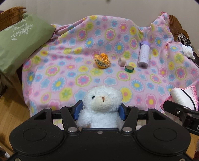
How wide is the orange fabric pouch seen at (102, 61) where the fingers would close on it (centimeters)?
7.3
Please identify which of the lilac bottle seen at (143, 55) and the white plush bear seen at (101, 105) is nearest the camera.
white plush bear
